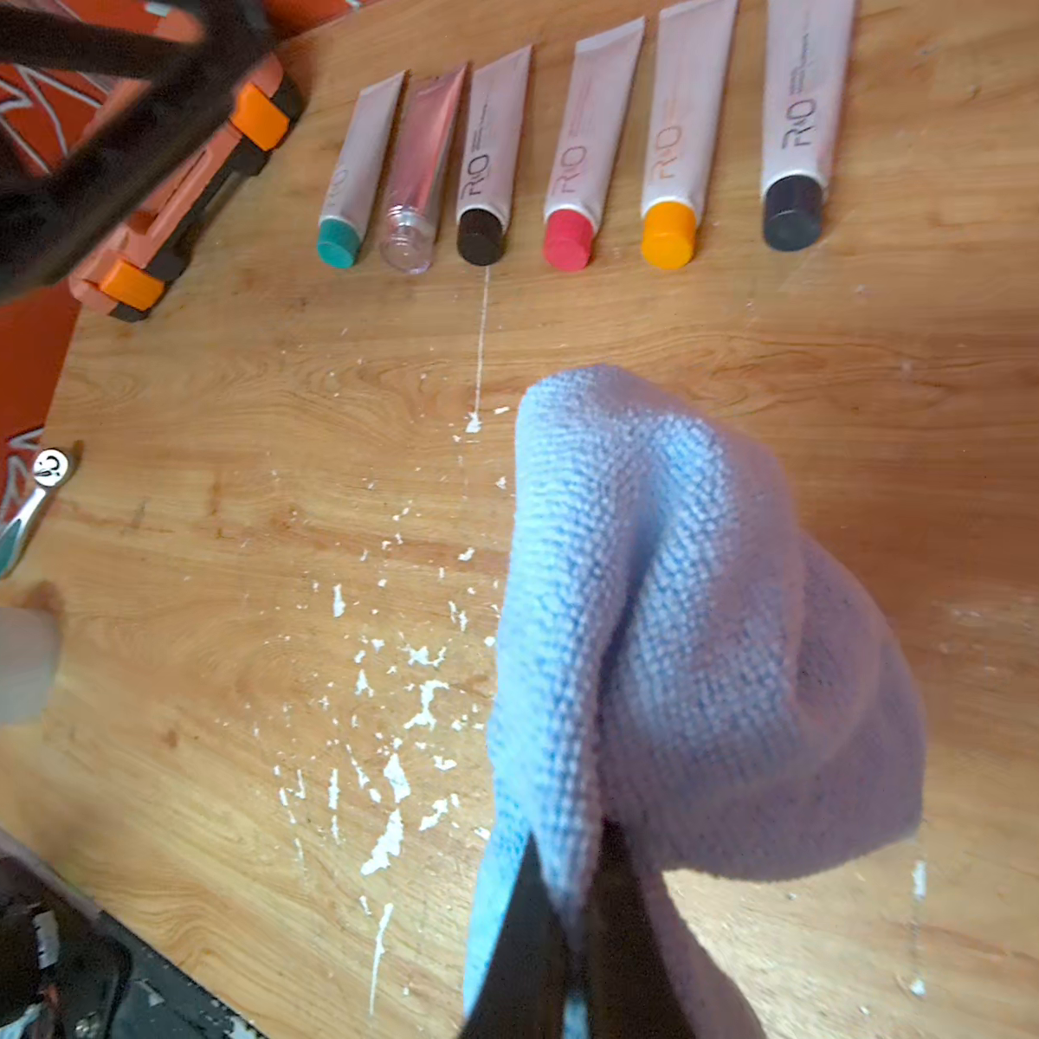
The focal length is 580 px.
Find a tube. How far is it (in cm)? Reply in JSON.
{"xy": [690, 95], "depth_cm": 32.8}
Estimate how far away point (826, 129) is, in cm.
28.5
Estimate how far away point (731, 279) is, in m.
0.31
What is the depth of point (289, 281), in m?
0.48
